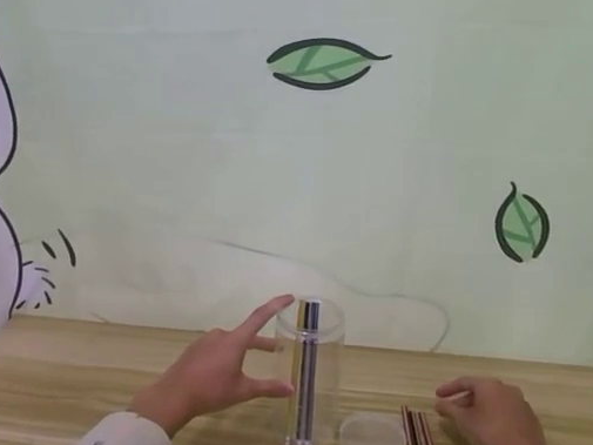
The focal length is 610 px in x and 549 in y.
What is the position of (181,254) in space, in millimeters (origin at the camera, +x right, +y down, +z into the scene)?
(-163, 49, 848)

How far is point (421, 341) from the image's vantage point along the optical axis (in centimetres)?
90.7

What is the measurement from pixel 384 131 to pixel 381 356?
0.364 metres

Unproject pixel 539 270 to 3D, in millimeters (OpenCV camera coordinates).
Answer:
(309, 65, 844)

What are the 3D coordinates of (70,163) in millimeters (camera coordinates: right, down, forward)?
(-304, -88, 784)

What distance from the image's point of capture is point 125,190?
2.621 feet

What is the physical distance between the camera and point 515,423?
26.16 inches

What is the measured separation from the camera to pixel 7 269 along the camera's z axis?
0.857 metres

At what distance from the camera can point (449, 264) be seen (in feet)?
2.764

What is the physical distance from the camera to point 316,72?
717mm

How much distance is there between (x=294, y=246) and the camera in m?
0.842

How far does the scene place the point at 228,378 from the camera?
2.018 ft

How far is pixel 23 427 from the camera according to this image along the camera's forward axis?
69.9 centimetres
